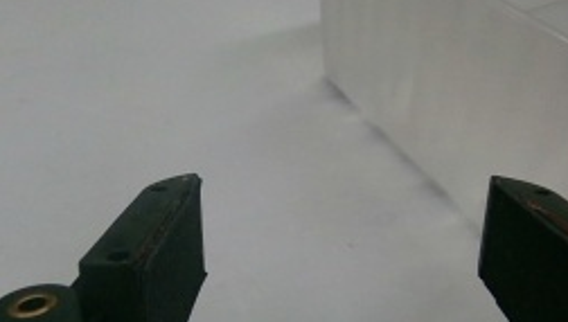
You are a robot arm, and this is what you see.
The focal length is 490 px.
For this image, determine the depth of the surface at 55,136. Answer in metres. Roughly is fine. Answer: about 0.24 metres
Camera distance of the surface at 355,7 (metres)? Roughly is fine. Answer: about 0.22 metres
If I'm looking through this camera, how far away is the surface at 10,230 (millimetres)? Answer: about 200 millimetres
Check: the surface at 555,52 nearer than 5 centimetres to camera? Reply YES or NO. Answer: NO
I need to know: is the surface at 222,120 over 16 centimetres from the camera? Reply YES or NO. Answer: YES
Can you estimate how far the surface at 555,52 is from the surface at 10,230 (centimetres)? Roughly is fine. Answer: about 21 centimetres
